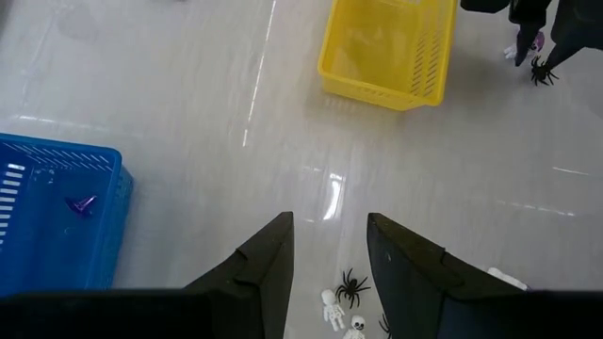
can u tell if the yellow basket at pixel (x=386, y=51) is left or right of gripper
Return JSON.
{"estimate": "right"}
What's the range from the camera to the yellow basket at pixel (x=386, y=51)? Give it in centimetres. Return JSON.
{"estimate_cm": 33}
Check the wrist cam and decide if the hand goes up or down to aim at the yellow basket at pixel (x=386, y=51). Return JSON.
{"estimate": "up"}
